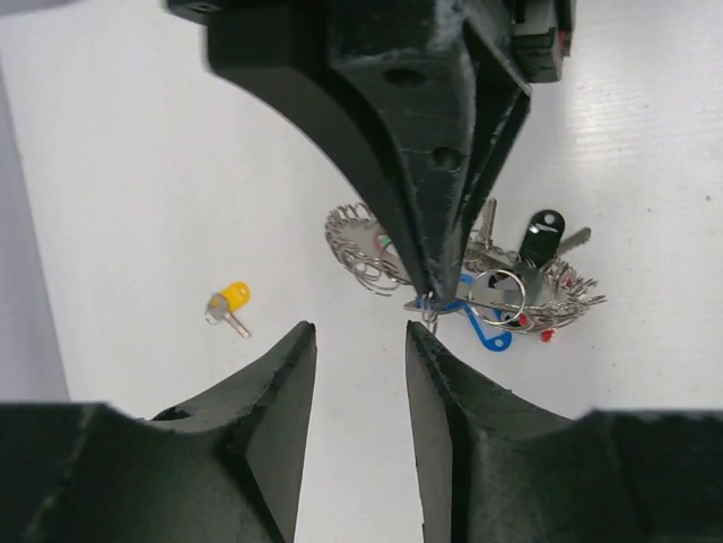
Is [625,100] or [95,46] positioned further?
[95,46]

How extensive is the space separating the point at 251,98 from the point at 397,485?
0.349m

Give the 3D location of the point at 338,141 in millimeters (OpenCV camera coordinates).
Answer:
(-6, -33, 109)

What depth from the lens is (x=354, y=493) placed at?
1.311 ft

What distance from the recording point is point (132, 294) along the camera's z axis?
473 mm

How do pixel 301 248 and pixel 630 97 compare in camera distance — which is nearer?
pixel 630 97

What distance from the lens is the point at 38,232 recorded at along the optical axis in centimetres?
52.2

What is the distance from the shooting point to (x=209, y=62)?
0.084 meters

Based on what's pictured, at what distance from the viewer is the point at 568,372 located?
0.302m

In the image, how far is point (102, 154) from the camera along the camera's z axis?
452 millimetres

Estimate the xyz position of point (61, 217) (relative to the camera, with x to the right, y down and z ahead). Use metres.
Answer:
(-0.342, -0.066, 0.499)

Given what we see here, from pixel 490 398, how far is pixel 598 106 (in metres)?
0.252

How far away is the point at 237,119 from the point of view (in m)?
0.376

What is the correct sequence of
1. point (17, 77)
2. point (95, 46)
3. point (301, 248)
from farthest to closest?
point (17, 77), point (95, 46), point (301, 248)

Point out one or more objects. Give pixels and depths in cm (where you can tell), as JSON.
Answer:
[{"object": "yellow-tagged key", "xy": [231, 306], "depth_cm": 41.6}, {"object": "keyring", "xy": [522, 301]}, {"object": "black-headed key", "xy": [542, 238], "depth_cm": 29.1}, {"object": "blue-tagged key", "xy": [486, 336], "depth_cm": 32.0}]

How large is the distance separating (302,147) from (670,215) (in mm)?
259

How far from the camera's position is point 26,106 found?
488mm

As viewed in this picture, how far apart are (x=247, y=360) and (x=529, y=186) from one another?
29.1cm
